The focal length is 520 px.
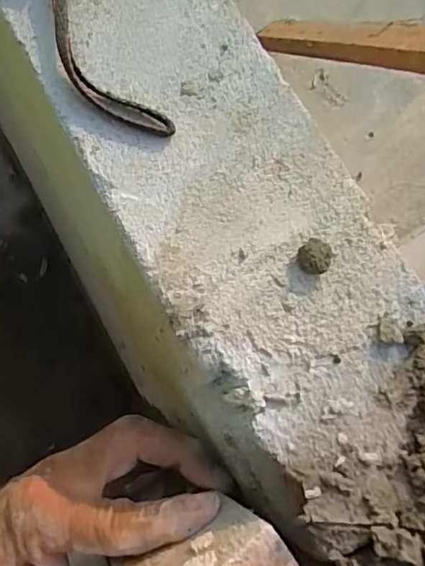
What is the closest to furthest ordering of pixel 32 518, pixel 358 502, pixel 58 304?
pixel 358 502 → pixel 32 518 → pixel 58 304

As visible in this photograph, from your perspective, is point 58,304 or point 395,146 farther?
point 395,146

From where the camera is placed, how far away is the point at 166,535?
0.748 feet

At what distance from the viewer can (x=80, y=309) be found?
3.210 ft

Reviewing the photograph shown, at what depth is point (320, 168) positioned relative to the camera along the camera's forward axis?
0.225m

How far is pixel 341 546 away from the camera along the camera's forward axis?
0.204 metres

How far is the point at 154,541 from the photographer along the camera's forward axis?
0.229m

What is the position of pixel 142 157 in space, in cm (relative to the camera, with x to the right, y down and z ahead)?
(-2.9, -5.3, 21.0)

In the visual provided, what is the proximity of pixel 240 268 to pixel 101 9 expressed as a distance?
131 millimetres

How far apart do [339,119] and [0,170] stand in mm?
753

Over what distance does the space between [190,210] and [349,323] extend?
7.5cm

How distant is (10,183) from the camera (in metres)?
1.041

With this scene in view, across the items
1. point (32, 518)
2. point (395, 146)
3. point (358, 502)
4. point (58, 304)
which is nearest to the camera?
point (358, 502)

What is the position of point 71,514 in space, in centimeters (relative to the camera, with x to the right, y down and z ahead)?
(-6.3, 10.0, 23.8)

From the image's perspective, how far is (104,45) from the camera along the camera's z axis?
0.214m

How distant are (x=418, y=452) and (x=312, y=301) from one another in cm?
6.3

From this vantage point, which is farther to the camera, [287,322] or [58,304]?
[58,304]

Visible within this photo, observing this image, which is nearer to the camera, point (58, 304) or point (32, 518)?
point (32, 518)

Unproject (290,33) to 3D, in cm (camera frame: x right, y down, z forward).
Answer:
(15.1, -48.8, 99.8)

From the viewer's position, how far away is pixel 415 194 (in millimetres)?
1181

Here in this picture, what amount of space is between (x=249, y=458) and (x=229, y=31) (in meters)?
0.183

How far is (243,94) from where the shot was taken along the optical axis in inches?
8.80

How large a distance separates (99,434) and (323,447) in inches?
4.42
